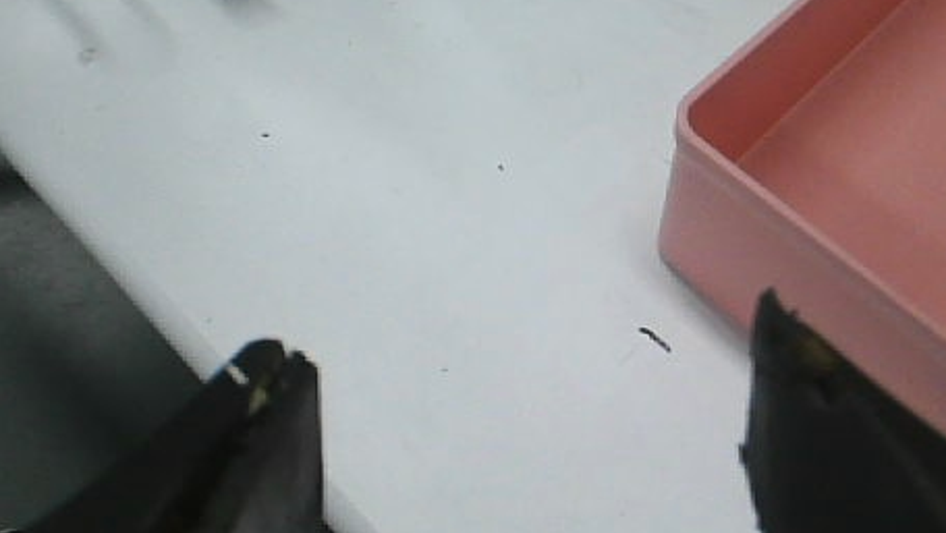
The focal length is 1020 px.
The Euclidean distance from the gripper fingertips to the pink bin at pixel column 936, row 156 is 40.6 cm.
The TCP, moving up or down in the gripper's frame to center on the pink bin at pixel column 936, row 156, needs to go 10.8 cm down.
